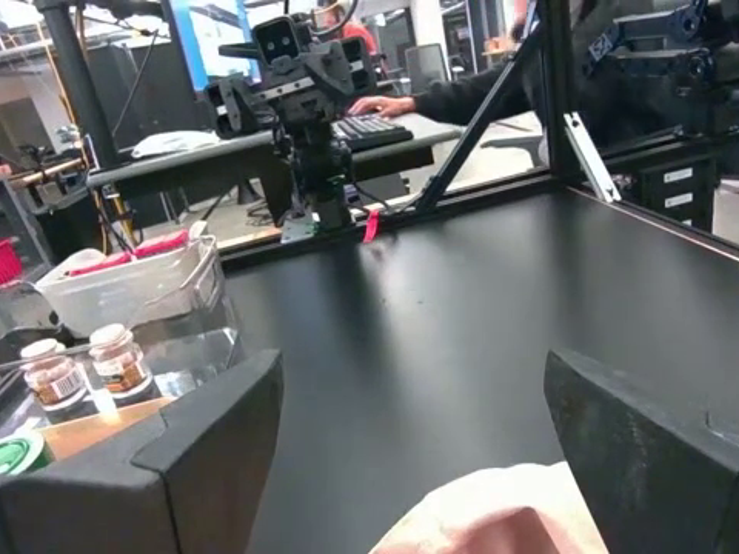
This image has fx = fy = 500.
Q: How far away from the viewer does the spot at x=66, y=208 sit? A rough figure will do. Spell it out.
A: four hundred one centimetres
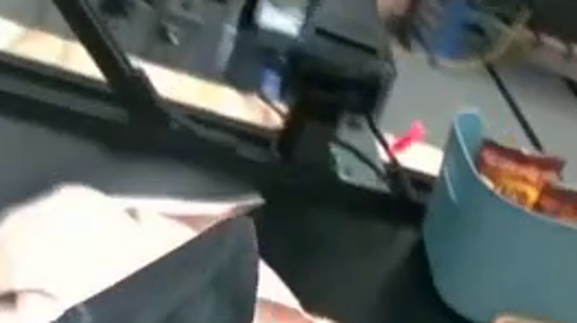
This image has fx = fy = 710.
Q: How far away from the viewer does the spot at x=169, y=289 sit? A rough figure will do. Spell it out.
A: eight centimetres
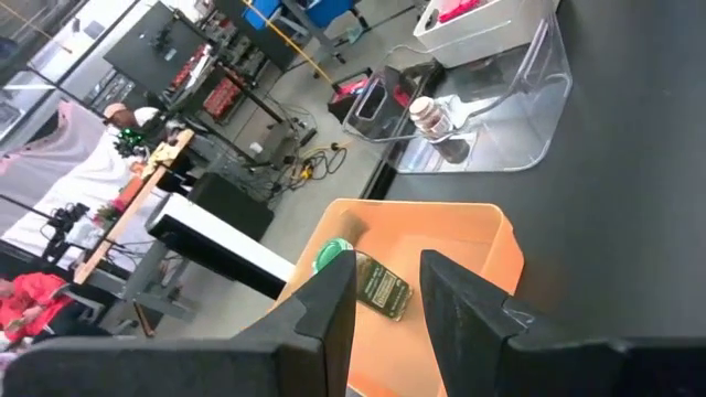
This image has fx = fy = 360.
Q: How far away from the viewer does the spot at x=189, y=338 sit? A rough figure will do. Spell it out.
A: two hundred sixty-two centimetres
